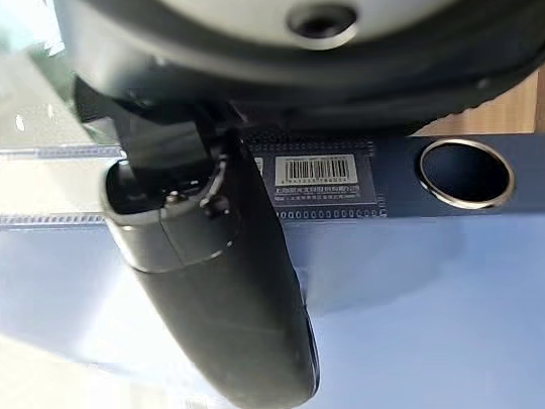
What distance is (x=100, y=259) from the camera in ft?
0.335

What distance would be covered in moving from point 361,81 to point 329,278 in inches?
2.35

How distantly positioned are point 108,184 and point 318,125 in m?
0.043

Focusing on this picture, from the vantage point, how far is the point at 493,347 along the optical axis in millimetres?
105

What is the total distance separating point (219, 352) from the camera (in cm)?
7.4

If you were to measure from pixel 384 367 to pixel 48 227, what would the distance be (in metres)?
0.131

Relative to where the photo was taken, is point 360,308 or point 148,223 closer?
point 148,223

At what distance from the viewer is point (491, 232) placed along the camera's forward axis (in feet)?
0.257

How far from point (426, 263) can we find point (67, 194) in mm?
113

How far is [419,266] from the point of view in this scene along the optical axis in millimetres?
87

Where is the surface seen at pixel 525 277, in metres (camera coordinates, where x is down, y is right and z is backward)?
(0.022, 0.076, -0.086)

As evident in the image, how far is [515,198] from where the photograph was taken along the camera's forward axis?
7.9cm

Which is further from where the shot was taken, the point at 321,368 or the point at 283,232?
the point at 321,368

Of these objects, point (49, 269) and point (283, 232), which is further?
point (49, 269)

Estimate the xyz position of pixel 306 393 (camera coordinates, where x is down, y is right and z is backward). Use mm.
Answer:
(58, 10, -89)

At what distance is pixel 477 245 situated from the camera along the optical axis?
8.1cm

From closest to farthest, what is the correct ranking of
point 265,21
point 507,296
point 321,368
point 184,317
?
point 265,21 → point 184,317 → point 507,296 → point 321,368

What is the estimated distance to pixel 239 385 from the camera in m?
0.083

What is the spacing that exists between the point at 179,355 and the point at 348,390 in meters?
0.079

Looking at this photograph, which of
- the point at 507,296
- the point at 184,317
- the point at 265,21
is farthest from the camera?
the point at 507,296

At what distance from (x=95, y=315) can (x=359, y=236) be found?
0.108 meters

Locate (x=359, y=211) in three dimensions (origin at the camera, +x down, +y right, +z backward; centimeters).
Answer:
(0.2, 2.3, -8.0)

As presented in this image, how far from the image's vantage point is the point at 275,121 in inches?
2.47
